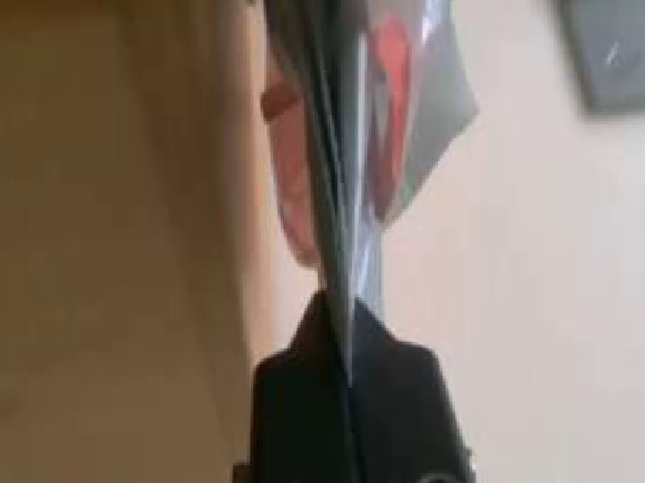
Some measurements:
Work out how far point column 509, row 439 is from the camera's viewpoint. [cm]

41.6 centimetres

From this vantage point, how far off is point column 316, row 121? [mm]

118 millimetres

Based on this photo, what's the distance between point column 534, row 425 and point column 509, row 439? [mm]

17 millimetres

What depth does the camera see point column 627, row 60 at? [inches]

20.8 inches

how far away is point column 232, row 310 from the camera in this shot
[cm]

18.2 centimetres

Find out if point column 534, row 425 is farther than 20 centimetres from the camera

yes

